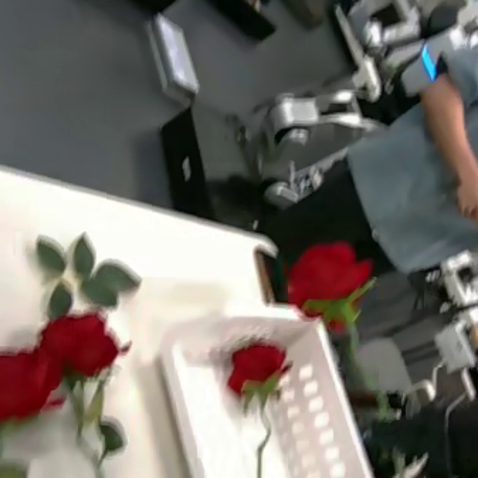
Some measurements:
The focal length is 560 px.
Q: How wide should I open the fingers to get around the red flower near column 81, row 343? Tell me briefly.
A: The width of the red flower near column 81, row 343 is 61 millimeters.
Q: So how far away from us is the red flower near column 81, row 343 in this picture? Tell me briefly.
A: The red flower near column 81, row 343 has a depth from the camera of 515 millimeters.
